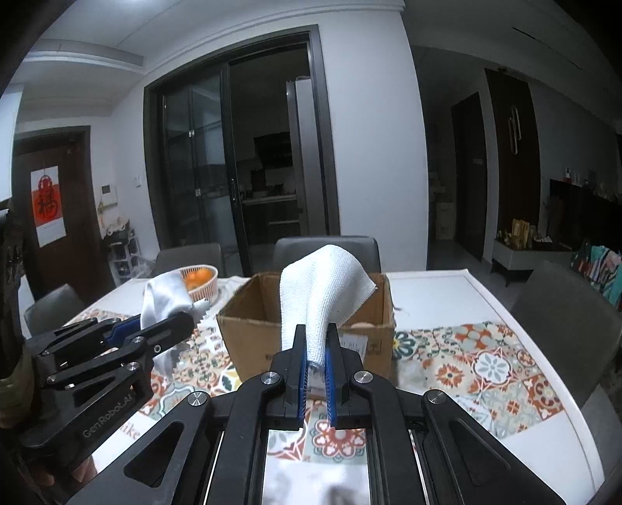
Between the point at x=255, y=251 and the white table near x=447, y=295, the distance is 310 cm.
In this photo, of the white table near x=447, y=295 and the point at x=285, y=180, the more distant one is the point at x=285, y=180.
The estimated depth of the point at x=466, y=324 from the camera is 43 cm.
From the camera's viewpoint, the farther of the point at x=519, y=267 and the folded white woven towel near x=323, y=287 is the point at x=519, y=267.
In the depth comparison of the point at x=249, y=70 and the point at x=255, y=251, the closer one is the point at x=249, y=70.
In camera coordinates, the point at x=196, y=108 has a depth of 141 cm.
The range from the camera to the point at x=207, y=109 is 140 cm.
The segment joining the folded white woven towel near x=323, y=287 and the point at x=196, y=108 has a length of 201 cm.
